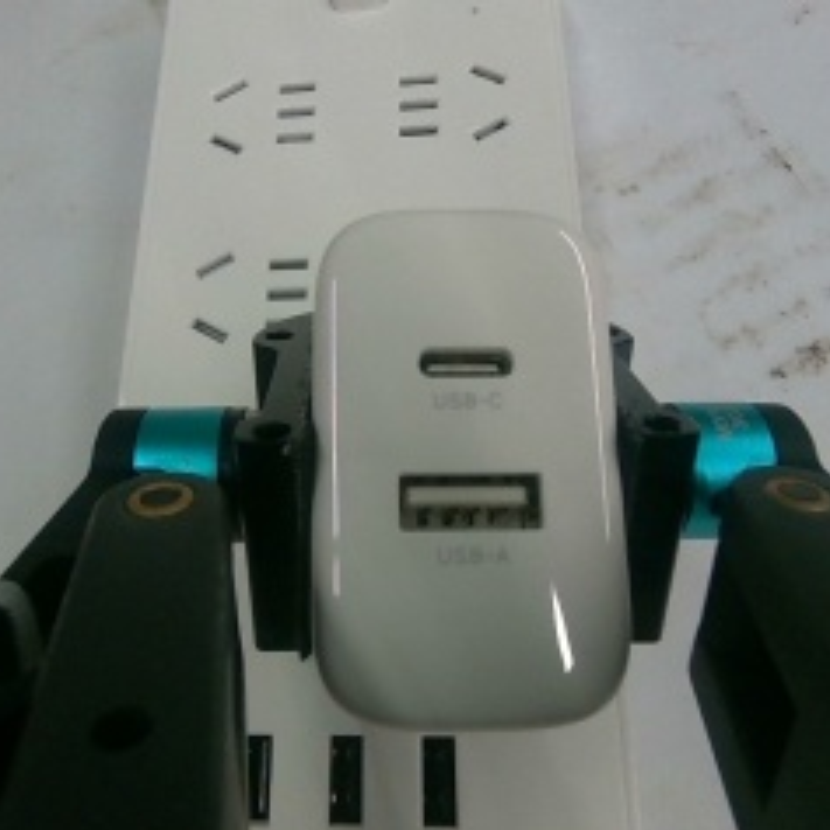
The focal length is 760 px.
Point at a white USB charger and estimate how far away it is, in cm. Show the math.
Location: (464, 467)
Edge pixels: (471, 211), (471, 726)
Span in the image = 726 − 211 = 515 px
Real span ≈ 6.2 cm
Depth = focal length × real span / span in the image = 760 × 6.2 / 515 = 9.1 cm
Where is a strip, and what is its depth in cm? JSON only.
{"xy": [334, 159], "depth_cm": 15.3}
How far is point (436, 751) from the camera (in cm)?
11.4
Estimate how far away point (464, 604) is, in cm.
8.4
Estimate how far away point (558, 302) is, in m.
0.09
